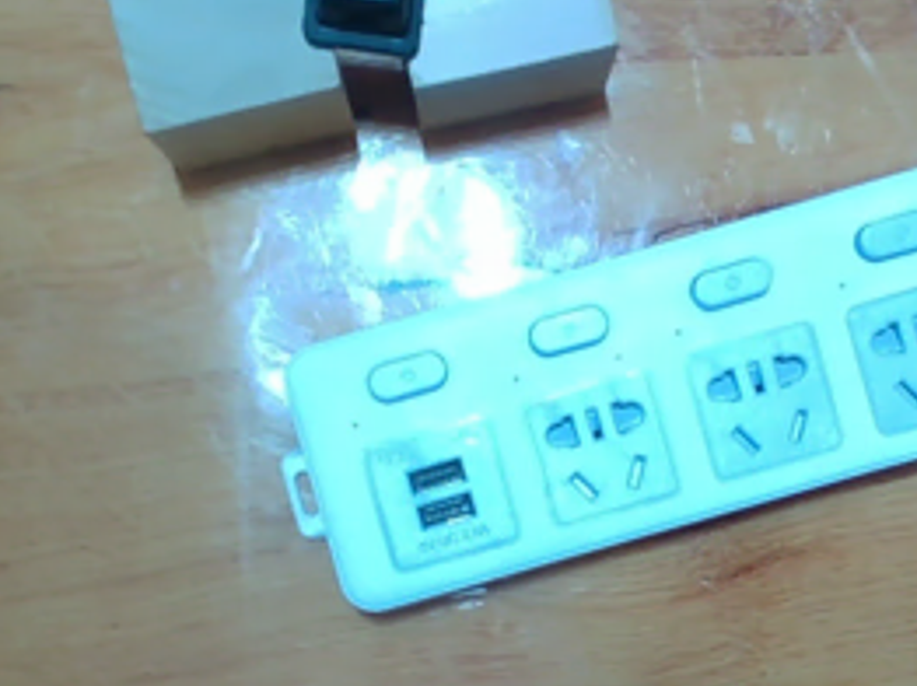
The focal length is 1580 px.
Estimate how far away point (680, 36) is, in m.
0.423
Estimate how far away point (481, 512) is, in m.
0.397
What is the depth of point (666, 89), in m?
0.423
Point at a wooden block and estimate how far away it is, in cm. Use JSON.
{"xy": [236, 89], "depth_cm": 37.3}
